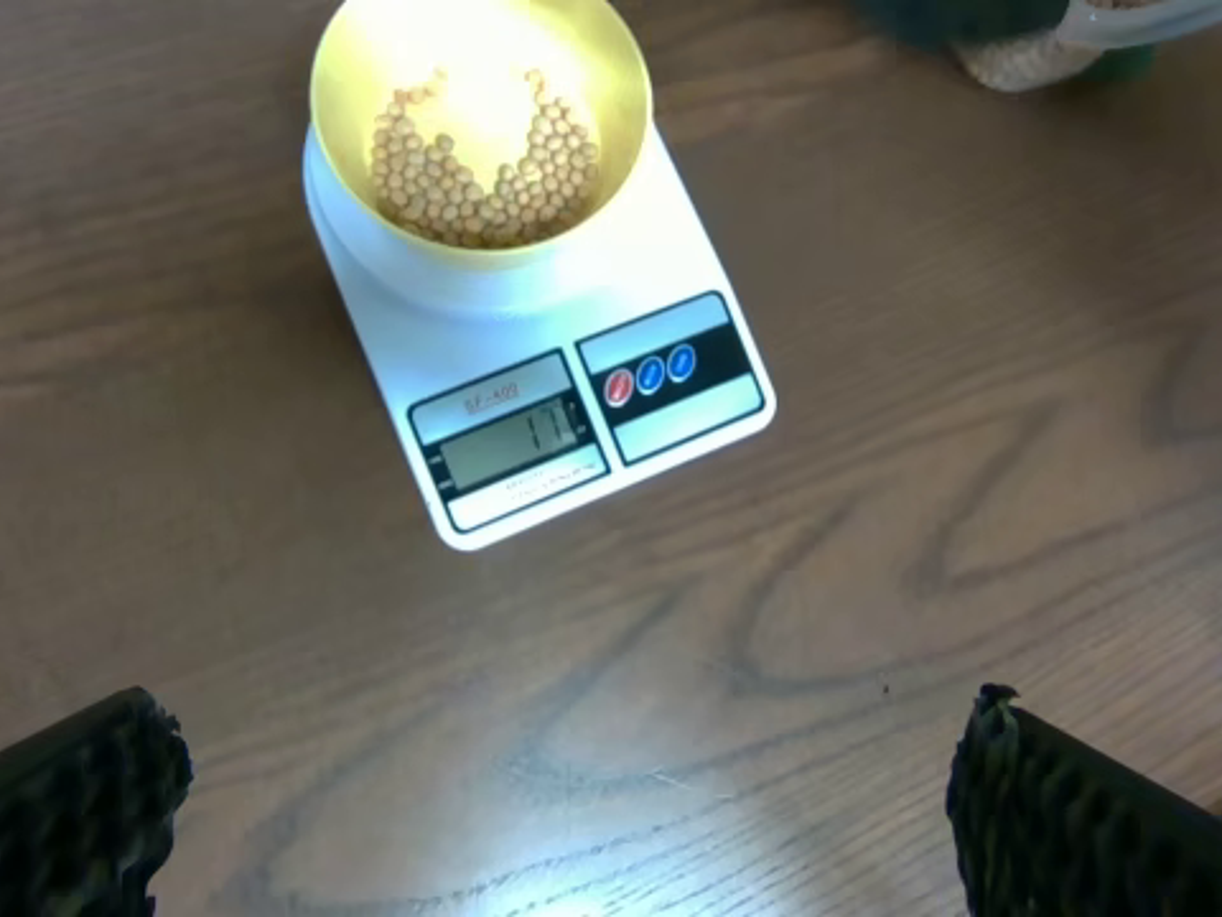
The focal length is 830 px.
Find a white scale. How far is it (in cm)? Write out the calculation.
Position in the image: (566, 368)
Edges: (366, 351), (696, 216)
Size in the image = √((696 - 366)² + (351 - 216)²) = 357 px
True size ≈ 15.0 cm
Distance = focal length · true size / size in the image = 830 · 15.0 / 357 = 34.9 cm
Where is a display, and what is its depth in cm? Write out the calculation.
Position in the image: (482, 454)
Edges: (449, 468), (569, 418)
Size in the image = √((569 - 449)² + (468 - 418)²) = 130 px
True size ≈ 5.2 cm
Distance = focal length · true size / size in the image = 830 · 5.2 / 130 = 33.2 cm
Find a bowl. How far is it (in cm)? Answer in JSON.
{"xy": [398, 42], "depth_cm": 31.4}
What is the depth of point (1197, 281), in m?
0.40
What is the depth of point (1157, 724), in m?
0.36
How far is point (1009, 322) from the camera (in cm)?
38.7
